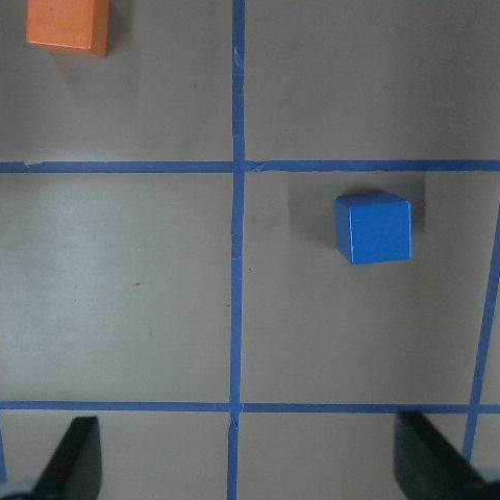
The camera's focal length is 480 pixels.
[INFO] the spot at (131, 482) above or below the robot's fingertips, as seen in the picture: Below
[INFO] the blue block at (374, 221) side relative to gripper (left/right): Right
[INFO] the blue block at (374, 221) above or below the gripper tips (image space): Above
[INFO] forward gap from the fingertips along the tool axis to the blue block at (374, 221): 23.4 cm
